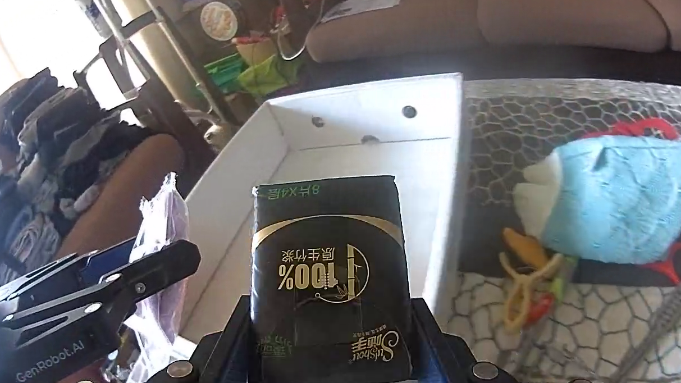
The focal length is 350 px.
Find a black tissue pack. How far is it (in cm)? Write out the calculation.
Position in the image: (331, 298)
Edges: (251, 284), (407, 282)
Apparent size = √((407 - 251)² + (284 - 282)²) = 156 px
Actual size ≈ 4.9 cm
Depth = focal length · actual size / apparent size = 350 · 4.9 / 156 = 11.0 cm
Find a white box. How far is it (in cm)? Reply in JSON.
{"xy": [402, 128], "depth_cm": 48.7}
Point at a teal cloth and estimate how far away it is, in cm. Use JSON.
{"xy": [624, 201], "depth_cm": 22.3}
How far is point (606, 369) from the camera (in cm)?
20.4
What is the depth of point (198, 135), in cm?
102.9
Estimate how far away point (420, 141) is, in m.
0.491
